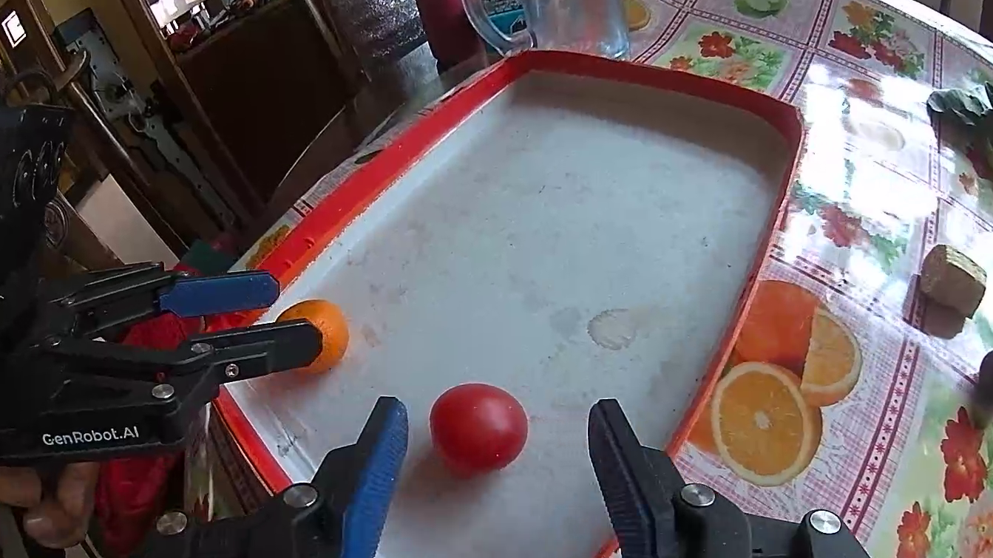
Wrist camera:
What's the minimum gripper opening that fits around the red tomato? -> About 3.2 centimeters.
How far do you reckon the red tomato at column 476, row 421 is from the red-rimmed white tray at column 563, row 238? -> About 11.0 centimeters.
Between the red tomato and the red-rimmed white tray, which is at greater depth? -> The red-rimmed white tray.
